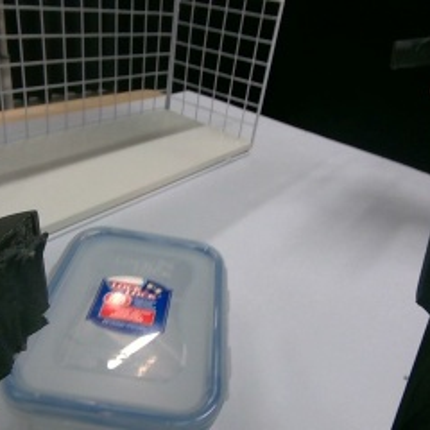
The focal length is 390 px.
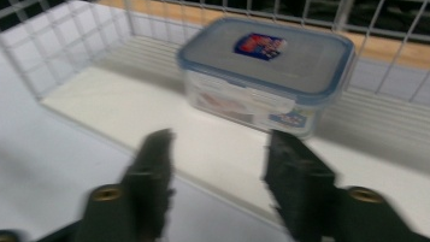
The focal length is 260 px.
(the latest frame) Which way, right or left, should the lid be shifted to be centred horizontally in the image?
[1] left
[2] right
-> [1]
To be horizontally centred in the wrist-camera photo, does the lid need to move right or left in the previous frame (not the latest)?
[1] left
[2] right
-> [2]
